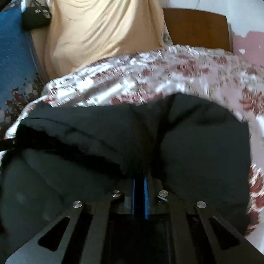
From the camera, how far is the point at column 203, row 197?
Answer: 99 millimetres
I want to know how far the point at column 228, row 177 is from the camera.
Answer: 104 millimetres
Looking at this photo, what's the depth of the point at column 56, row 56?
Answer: 807 millimetres
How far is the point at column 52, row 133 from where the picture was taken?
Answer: 127 millimetres
